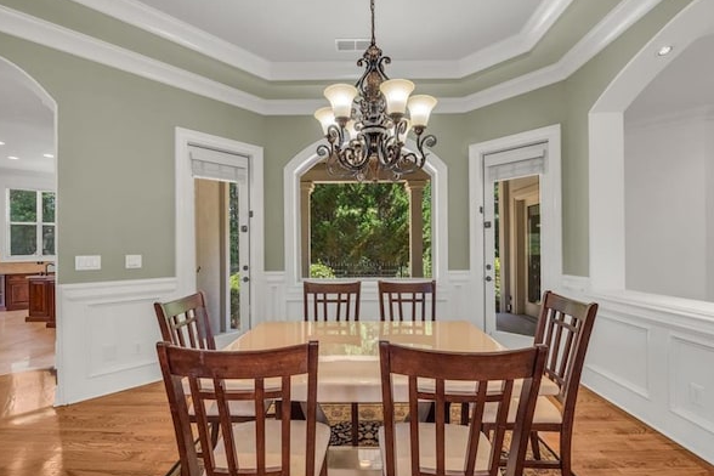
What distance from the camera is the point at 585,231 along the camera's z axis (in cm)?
335

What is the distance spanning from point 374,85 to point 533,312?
2879mm

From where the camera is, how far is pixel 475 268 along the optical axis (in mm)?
4188

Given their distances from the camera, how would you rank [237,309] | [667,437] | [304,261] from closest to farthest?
[667,437], [237,309], [304,261]

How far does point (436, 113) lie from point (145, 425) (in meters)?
3.82

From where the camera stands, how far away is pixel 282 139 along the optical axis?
14.4 ft

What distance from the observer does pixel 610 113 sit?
128 inches

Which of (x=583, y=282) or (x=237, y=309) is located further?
(x=237, y=309)

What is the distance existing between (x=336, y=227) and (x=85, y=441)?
4.75 meters

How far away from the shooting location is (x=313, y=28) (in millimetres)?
3255

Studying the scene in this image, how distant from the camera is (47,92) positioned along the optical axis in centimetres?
300

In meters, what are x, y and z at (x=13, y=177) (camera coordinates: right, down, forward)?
(-6.97, -1.22, 8.09)

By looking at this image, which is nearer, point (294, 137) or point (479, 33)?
point (479, 33)

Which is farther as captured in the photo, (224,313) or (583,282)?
(224,313)

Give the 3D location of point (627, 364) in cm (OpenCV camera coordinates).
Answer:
(195, 92, 288)

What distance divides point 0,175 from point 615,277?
10.5 metres

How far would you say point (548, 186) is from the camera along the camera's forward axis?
148 inches

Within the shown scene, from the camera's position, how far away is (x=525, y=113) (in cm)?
385

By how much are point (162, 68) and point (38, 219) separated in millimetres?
7049

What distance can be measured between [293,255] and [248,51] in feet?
6.70

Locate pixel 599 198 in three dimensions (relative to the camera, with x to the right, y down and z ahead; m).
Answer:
(1.96, -0.32, 3.25)

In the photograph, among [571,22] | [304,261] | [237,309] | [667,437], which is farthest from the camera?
[304,261]

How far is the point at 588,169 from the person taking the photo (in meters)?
3.31
